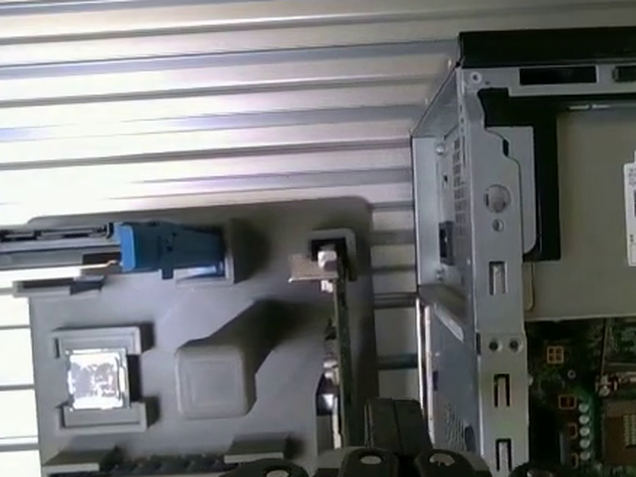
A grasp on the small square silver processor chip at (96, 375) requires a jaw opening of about 3.6 centimeters.
